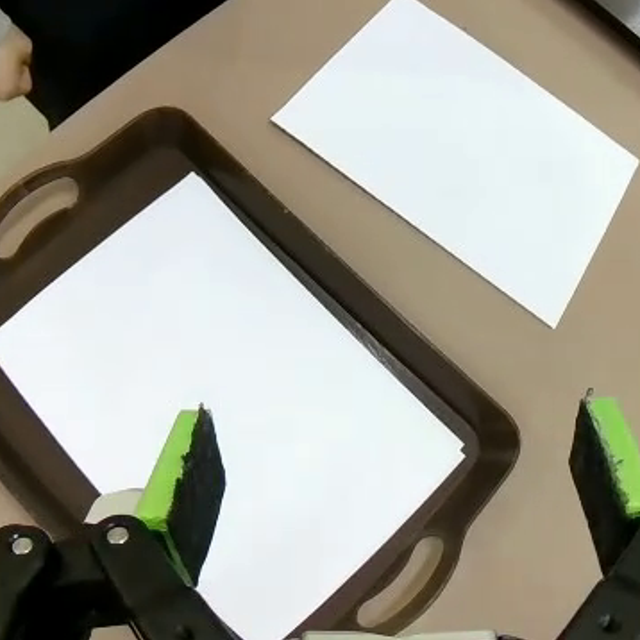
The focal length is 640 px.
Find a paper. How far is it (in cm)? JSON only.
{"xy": [449, 134], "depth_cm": 57.4}
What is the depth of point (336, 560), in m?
0.416
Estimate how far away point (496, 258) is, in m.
0.541
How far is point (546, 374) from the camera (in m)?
0.514
